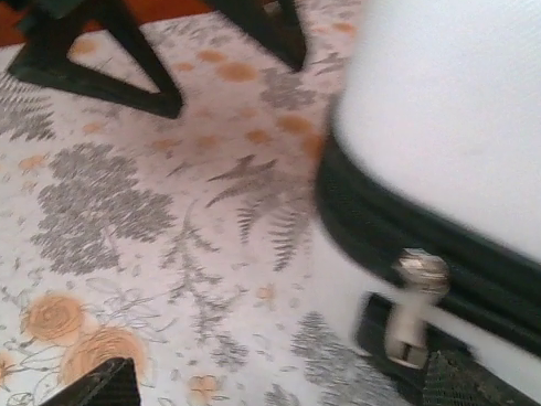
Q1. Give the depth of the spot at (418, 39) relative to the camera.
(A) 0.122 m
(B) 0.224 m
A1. A

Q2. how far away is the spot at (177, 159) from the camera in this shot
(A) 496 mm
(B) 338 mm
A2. B

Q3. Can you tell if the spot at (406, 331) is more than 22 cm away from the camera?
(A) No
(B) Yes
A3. A

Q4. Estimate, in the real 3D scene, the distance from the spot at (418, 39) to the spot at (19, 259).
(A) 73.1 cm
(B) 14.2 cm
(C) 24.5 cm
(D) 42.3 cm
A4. C

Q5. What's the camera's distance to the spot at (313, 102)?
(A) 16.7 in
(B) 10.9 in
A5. A

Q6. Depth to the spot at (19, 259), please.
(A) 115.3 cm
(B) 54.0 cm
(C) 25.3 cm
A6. C

